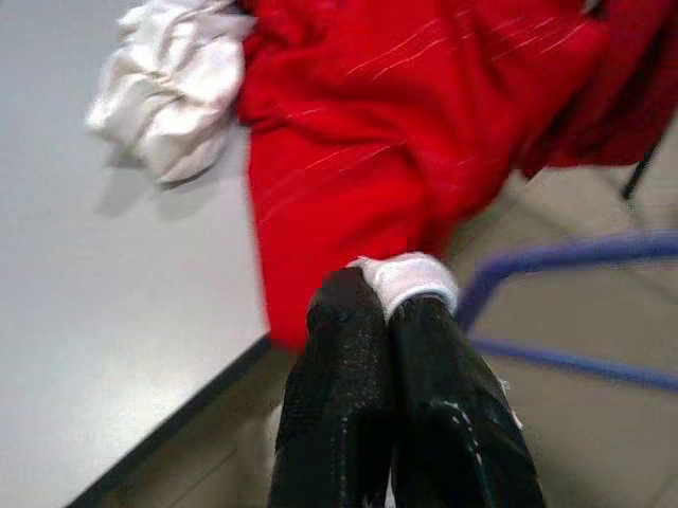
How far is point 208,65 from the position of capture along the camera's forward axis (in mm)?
311

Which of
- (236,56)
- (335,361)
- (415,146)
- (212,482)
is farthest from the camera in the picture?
(212,482)

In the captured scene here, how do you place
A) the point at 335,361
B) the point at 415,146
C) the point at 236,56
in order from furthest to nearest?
the point at 236,56 > the point at 415,146 > the point at 335,361

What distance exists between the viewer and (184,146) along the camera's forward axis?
0.945 feet

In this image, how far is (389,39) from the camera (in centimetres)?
27.0

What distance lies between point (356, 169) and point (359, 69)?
0.235ft

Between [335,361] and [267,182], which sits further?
[267,182]

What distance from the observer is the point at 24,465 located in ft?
0.704

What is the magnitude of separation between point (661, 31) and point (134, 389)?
40.6 cm

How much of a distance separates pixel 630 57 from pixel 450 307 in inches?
12.40

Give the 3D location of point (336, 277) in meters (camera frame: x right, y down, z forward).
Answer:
(-0.001, 0.005, 0.093)

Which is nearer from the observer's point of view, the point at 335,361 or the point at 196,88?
the point at 335,361

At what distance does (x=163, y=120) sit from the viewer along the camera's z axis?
294mm

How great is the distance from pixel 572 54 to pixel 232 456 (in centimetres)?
91.7

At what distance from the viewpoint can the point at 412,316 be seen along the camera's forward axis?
0.071 metres

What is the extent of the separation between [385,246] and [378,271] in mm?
150

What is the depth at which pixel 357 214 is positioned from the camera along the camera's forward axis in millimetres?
242

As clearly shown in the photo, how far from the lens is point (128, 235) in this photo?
11.28 inches

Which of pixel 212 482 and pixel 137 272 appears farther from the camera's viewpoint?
pixel 212 482

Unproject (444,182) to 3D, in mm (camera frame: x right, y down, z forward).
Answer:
(58, -41, 244)

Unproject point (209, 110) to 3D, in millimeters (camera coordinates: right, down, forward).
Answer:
(-92, -100, 295)

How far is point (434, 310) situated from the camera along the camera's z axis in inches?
2.85
